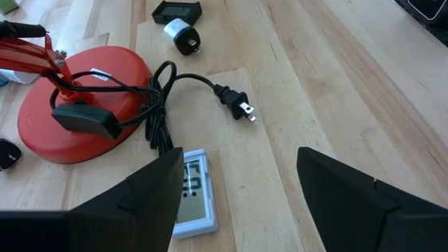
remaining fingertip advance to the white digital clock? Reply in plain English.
That'd be 4.8 centimetres.
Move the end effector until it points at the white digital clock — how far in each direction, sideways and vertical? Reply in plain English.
Roughly 2.6 centimetres to the left and 7.7 centimetres down.
